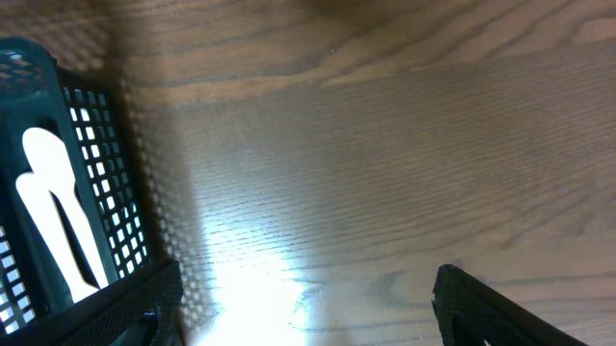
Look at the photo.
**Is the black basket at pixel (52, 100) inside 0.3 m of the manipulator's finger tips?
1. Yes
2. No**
1. Yes

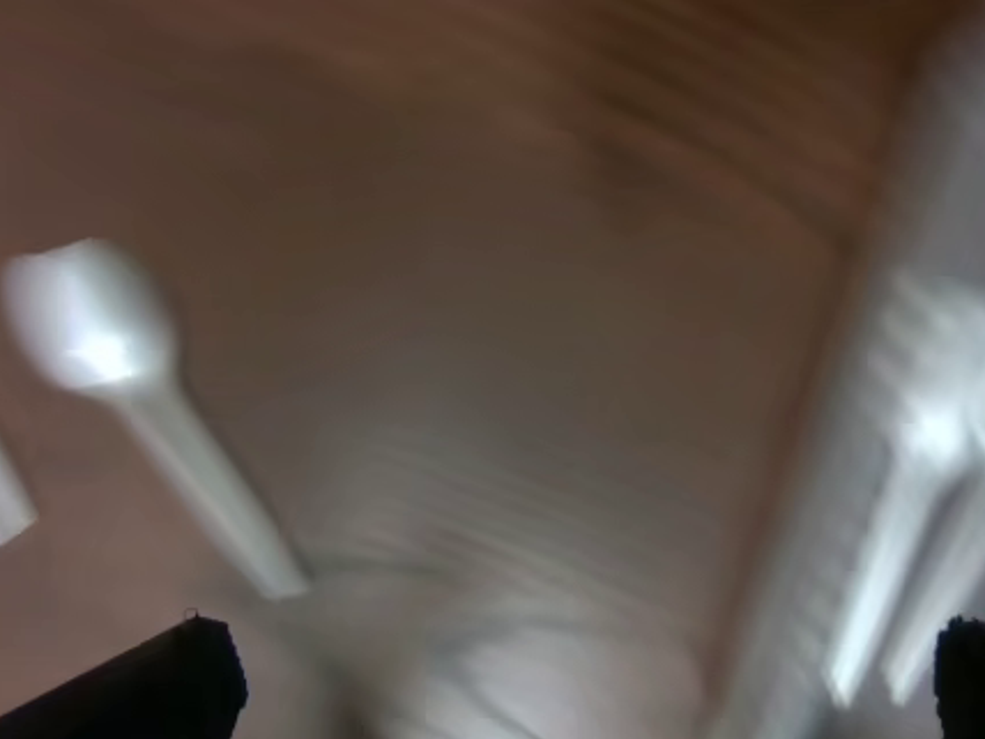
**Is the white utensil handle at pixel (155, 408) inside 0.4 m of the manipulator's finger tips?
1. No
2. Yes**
2. Yes

